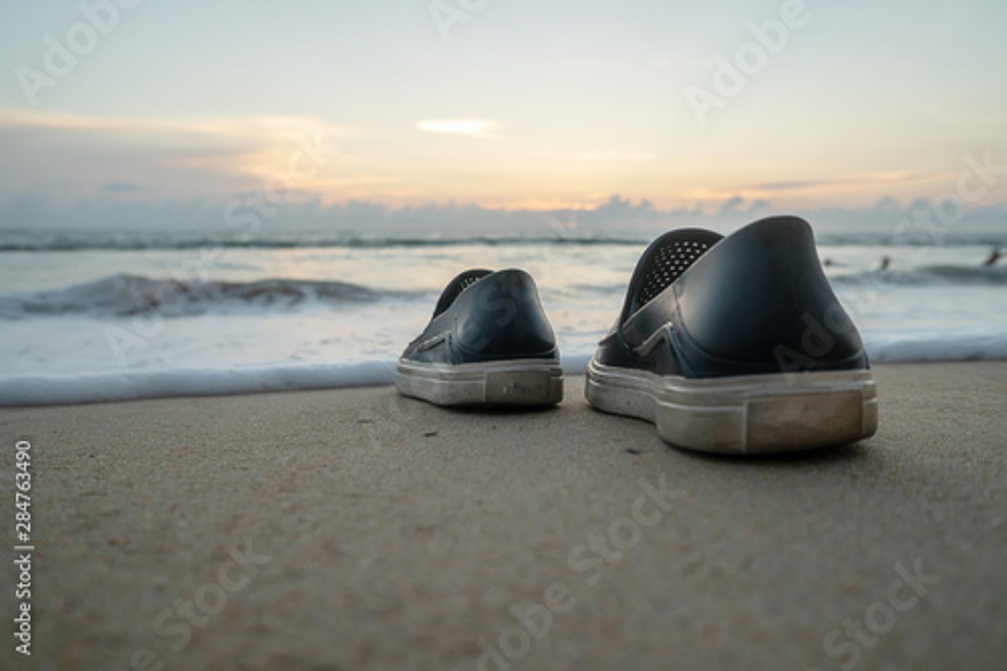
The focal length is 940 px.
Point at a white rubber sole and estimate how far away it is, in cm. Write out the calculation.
Location: (742, 408)
Endpoints: (589, 399), (877, 416)
Size in the image = √((877 - 589)² + (416 - 399)²) = 289 px
True size ≈ 12.7 cm
Depth = focal length · true size / size in the image = 940 · 12.7 / 289 = 41.3 cm
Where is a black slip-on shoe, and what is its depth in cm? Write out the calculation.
Location: (736, 345)
Endpoints: (619, 319), (871, 375)
Size in the image = √((871 - 619)² + (375 - 319)²) = 258 px
True size ≈ 11.7 cm
Depth = focal length · true size / size in the image = 940 · 11.7 / 258 = 42.6 cm
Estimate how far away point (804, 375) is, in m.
0.406
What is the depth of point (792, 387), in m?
0.405
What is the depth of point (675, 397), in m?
0.430
